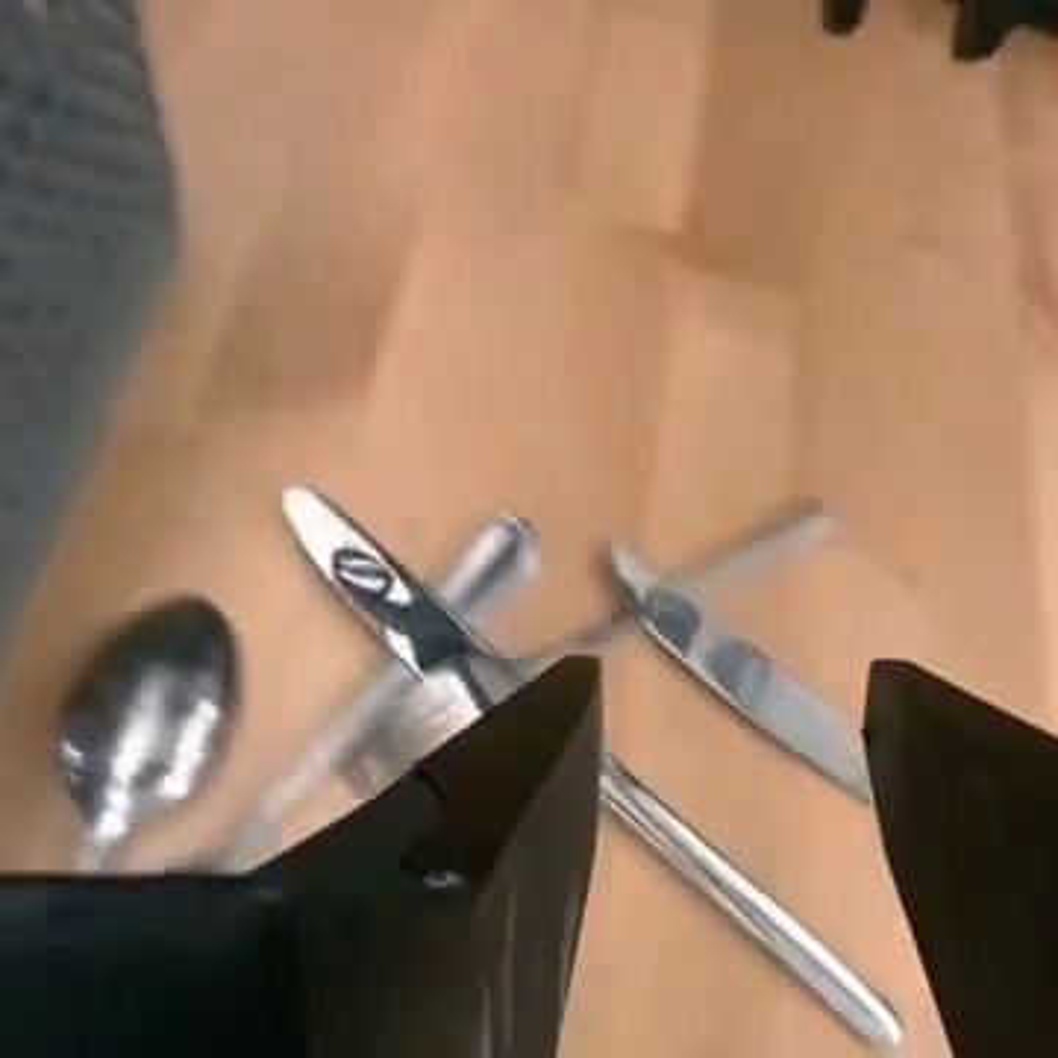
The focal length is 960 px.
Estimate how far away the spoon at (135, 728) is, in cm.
24.2
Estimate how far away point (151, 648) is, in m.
0.245
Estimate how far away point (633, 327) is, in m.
0.332
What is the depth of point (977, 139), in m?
0.416
